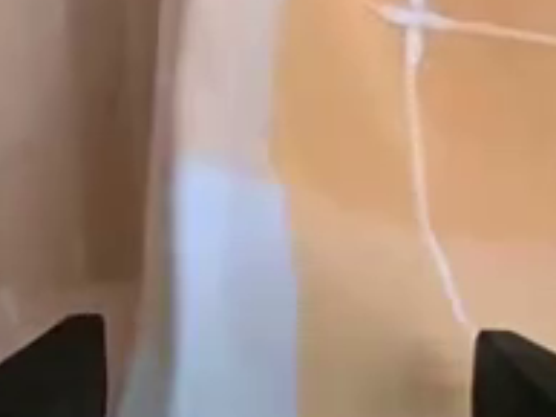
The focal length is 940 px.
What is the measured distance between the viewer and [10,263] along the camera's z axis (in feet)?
0.405

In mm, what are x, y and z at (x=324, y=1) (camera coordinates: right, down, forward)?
(6, -29, 129)

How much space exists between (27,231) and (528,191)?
8.0cm

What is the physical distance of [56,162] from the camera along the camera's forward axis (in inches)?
4.92

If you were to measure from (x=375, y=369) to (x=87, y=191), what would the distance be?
0.164ft

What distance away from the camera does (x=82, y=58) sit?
125 millimetres

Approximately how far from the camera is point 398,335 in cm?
14.1

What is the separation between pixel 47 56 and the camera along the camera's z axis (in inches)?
4.84

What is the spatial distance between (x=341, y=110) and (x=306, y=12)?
15mm

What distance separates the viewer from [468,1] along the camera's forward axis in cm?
14.6

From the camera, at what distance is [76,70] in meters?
0.125

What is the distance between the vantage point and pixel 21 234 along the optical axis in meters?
0.124

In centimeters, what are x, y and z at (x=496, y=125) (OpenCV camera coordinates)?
(3.4, -1.3, 15.0)

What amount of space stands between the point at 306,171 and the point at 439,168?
26 millimetres

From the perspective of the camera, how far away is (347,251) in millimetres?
134

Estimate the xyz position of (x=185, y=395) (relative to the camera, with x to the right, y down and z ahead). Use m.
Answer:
(-0.011, 0.023, 0.112)
